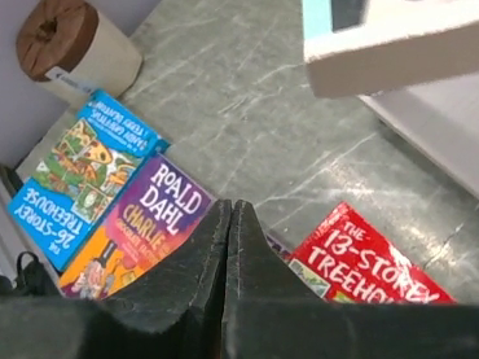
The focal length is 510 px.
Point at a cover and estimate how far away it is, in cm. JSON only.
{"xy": [61, 204], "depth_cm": 62.8}
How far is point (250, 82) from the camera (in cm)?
60.7
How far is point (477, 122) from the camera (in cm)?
41.2
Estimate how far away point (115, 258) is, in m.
0.572
